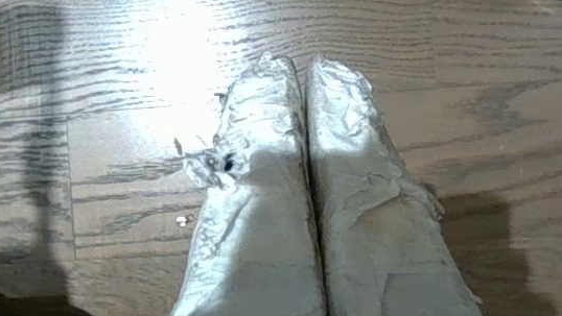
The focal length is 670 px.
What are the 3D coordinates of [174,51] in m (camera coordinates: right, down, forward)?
(-0.095, -0.095, 0.590)

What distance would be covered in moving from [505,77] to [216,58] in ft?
0.815

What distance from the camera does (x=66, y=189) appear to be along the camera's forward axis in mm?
595

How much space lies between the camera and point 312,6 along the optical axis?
58.6 cm

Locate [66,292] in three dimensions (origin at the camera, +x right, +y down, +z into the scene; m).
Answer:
(-0.193, 0.120, 0.599)

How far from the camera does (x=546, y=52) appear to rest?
0.578 metres

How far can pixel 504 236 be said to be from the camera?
0.582m

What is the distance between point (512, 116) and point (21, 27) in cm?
43.9

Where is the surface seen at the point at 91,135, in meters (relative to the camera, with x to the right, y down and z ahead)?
(-0.170, -0.021, 0.593)

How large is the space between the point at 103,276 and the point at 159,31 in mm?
224

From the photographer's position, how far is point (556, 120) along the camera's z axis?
1.896ft

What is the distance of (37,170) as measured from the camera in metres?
0.595

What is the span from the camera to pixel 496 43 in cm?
57.9

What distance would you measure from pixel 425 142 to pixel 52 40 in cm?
34.2

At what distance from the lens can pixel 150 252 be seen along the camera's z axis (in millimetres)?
595

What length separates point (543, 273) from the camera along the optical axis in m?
0.582
